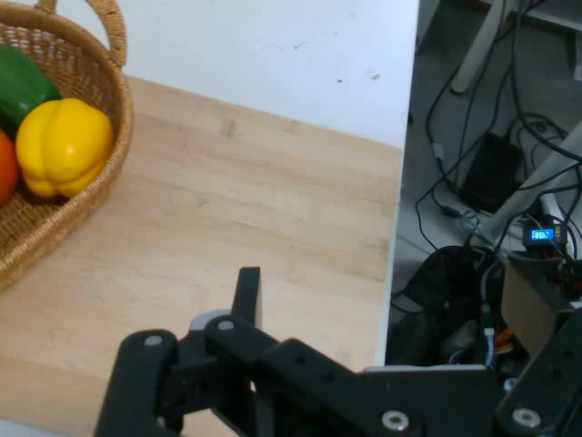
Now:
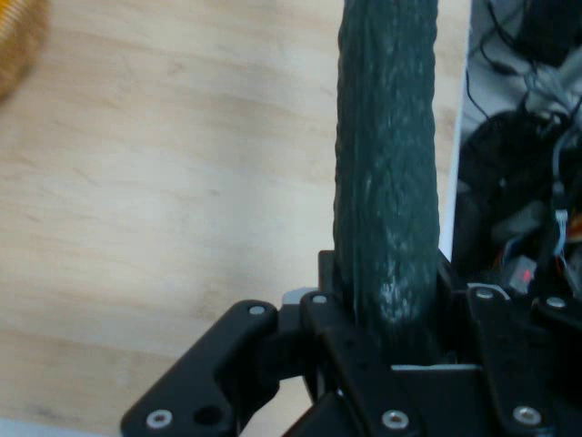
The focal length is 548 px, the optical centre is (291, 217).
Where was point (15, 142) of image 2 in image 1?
[91, 246]
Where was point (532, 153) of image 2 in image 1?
[469, 281]
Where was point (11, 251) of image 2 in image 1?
[83, 318]
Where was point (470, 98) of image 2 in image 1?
[423, 234]
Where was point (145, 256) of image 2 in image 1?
[174, 326]
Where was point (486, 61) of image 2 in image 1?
[436, 205]
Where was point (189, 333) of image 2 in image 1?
hidden
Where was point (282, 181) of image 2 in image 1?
[270, 280]
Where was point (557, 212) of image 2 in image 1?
[486, 329]
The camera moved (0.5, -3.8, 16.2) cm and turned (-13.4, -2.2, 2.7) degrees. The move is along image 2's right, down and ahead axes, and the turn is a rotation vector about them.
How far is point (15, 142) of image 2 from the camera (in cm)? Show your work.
Match in image 1: (91, 246)
Lens distortion: small
Corrected for the turn = (91, 246) rotated by (13.4, 2.2, -2.7) degrees = (111, 126)
Shift in x = 111 - 15 = 96 px
Pixels from centre = 111 - 291 = -180 px
Depth = (focal length * move right - pixels from centre * move ahead) / shift = (548 * 0.5 - (-180) * 16.2) / 96 = (274 - (-2916)) / 96 = 3190 / 96 = 33.2 cm
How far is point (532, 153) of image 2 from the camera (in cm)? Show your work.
Match in image 1: (469, 281)
Lens distortion: small
Corrected for the turn = (469, 281) rotated by (13.4, 2.2, -2.7) degrees = (493, 143)
Shift in x = 493 - 532 = -39 px
Pixels from centre = 493 - 291 = 202 px
Depth = (focal length * move right - pixels from centre * move ahead) / shift = (548 * 0.5 - 202 * 16.2) / (-39) = (274 - 3272.4) / (-39) = -2998.4 / (-39) = 76.9 cm
